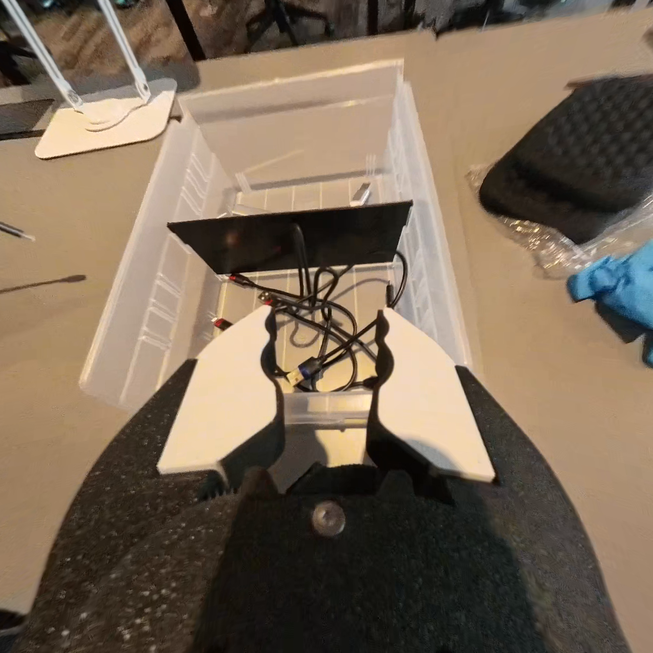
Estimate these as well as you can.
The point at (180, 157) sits 24.9 centimeters from the camera.
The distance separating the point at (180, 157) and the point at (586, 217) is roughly 38.4 centimeters.
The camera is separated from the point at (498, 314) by 24.7 centimeters.
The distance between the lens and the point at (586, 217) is 26.0 centimeters.
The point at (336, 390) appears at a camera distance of 22.7 centimeters.
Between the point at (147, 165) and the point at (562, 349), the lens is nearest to the point at (562, 349).
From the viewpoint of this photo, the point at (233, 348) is 9.7 centimeters away.
